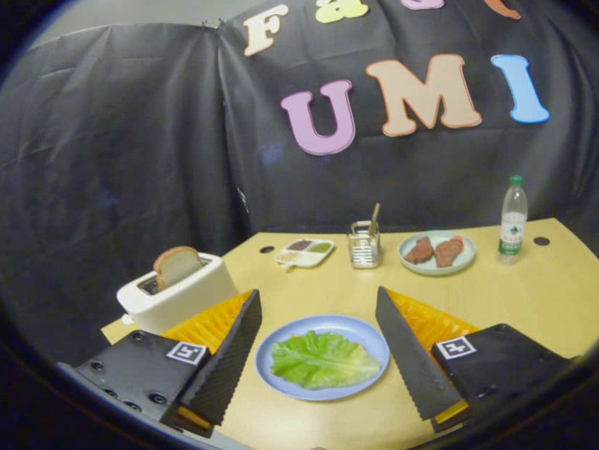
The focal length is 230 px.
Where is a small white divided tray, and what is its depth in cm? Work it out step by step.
Position in the image: (305, 252)
Edges: (276, 253), (330, 253)
Span in pixels = 330 - 276 = 54 px
Real span ≈ 16.9 cm
Distance from the camera = focal length × real span / span in pixels = 230 × 16.9 / 54 = 72.0 cm
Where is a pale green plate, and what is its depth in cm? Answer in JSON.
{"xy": [429, 269], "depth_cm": 47.2}
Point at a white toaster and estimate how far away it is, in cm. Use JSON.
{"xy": [184, 299], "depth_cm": 27.9}
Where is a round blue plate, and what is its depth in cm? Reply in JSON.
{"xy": [324, 322], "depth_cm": 36.6}
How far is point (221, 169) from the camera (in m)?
1.010
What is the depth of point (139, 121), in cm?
67.9
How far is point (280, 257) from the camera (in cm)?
68.2
